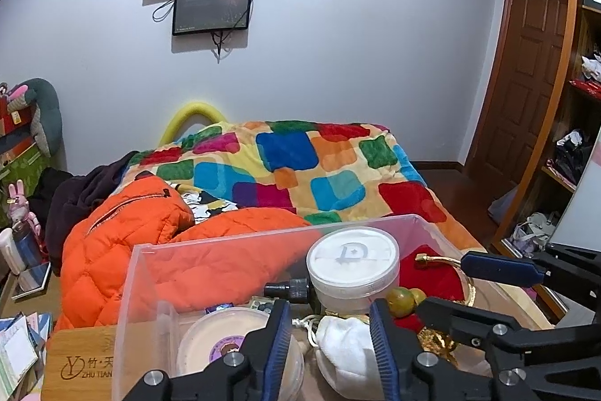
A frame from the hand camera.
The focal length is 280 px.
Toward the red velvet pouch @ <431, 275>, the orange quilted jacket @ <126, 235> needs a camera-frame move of 12.5 inches right, 1.2 inches down and 2.8 inches back.
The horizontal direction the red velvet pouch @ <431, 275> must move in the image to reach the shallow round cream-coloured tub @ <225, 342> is left.
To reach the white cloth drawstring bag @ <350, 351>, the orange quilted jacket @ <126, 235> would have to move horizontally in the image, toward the right.
